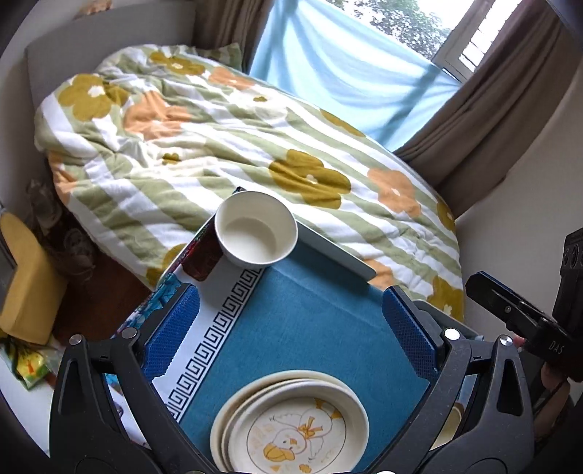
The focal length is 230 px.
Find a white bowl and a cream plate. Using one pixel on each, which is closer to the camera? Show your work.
White bowl: at (255, 229), depth: about 35.4 cm
Cream plate: at (272, 377), depth: about 21.6 cm
Compare the depths: 21.6 < 35.4
Answer: cream plate
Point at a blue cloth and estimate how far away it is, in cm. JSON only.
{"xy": [316, 53], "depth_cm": 101.1}
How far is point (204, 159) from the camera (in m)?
0.667
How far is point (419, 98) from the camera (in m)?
1.009
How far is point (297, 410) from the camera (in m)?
0.210
